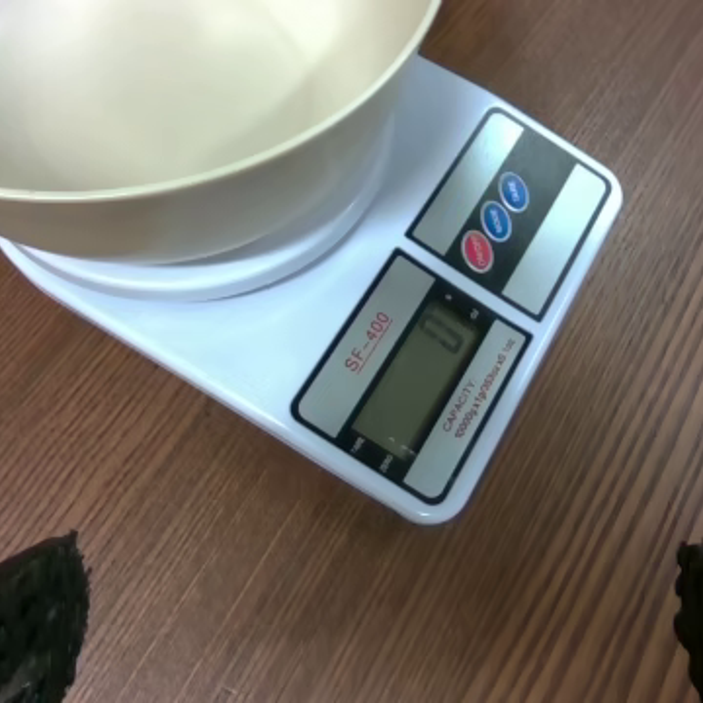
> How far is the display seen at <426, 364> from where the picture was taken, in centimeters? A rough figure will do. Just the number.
21
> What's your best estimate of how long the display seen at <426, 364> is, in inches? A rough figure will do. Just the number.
2
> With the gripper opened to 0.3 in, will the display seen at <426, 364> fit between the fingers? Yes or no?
no
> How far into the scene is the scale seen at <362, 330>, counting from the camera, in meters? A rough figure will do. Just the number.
0.21
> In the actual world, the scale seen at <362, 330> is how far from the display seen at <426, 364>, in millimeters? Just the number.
24
